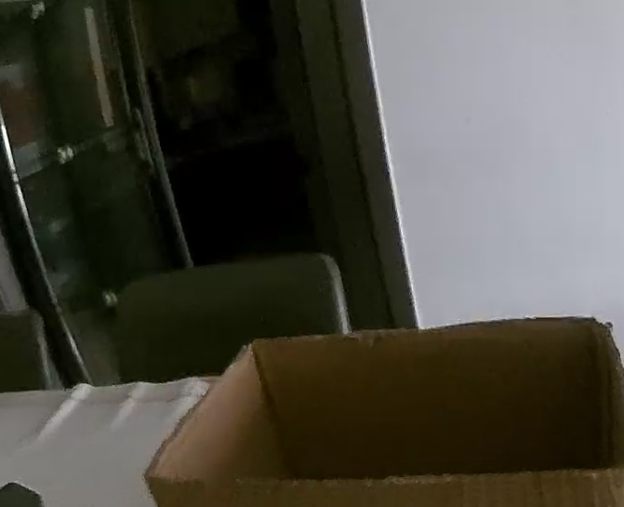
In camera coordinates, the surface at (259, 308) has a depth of 28 in.
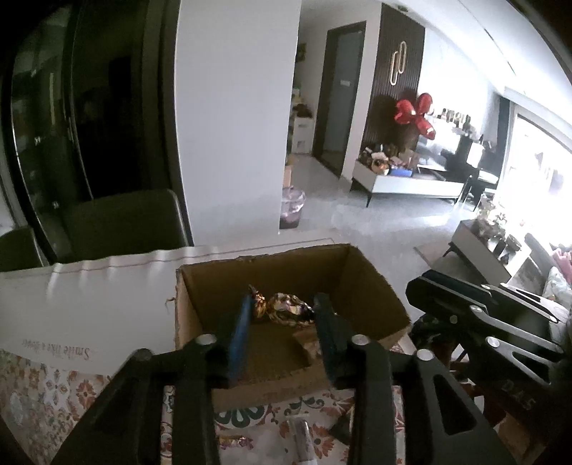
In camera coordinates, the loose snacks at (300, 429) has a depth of 9 in.
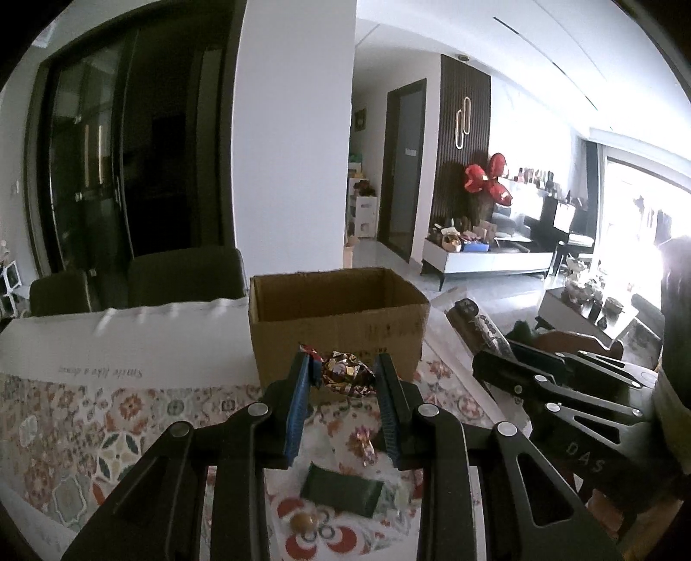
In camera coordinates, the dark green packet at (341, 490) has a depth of 9 in.
